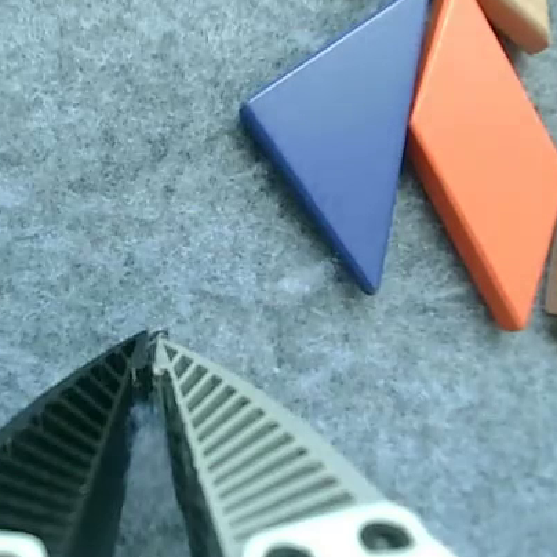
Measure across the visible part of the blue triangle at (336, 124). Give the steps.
True size ≈ 3.4 cm
Edge pixels: (240, 108), (406, 137)
Size in the image = sqrt((406 - 240)^2 + (137 - 108)^2) = 169 px
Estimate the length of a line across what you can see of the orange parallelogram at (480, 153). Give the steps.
True size ≈ 2.7 cm
Edge pixels: (422, 185), (540, 122)
Size in the image = sqrt((540 - 422)^2 + (185 - 122)^2) = 134 px
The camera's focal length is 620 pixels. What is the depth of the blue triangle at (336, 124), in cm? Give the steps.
Distance = focal length * true size / size in the image = 620 * 3.4 / 169 = 12.5 cm
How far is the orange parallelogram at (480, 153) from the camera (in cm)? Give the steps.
Distance = focal length * true size / size in the image = 620 * 2.7 / 134 = 12.5 cm
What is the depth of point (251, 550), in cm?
7.1
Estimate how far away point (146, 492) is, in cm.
12.8
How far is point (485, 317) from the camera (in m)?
0.134
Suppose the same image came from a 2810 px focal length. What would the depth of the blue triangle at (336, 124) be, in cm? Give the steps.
Distance = focal length * true size / size in the image = 2810 * 3.4 / 169 = 56.5 cm
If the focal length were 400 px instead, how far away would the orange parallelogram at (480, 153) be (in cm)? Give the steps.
Distance = focal length * true size / size in the image = 400 * 2.7 / 134 = 8.1 cm
